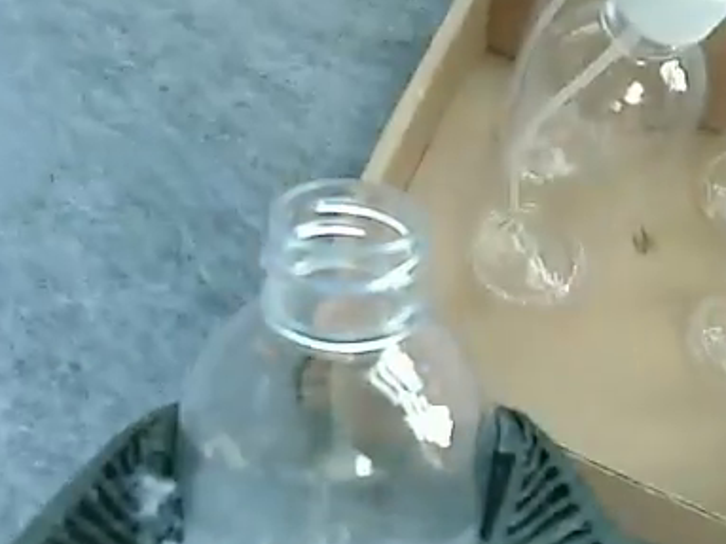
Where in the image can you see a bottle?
[338,279]

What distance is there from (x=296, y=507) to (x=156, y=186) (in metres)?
0.180

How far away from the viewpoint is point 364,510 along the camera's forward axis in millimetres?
112

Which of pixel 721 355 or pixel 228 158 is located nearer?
pixel 721 355

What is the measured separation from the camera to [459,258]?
267 millimetres

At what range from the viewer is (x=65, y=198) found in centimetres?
26.8

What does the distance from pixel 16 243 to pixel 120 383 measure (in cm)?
5.7

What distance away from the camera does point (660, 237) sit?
277mm

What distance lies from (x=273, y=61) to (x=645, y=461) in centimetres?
18.0

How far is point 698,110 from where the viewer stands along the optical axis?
0.659 feet

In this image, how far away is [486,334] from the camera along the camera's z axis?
10.02 inches

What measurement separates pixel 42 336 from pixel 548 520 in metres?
0.183

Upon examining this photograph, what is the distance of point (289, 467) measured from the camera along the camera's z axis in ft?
0.360

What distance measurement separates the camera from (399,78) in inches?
11.93

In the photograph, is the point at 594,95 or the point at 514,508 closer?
the point at 514,508

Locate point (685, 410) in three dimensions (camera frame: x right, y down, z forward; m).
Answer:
(0.093, 0.040, 0.247)

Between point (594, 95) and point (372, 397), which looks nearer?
point (372, 397)

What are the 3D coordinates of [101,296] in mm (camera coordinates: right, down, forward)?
(-77, 7, 252)
